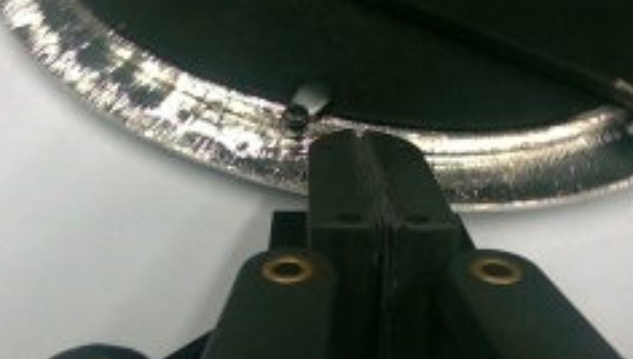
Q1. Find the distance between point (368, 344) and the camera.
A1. approximately 7.9 cm

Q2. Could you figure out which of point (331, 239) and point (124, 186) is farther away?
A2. point (124, 186)

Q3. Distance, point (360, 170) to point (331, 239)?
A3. approximately 1.8 cm

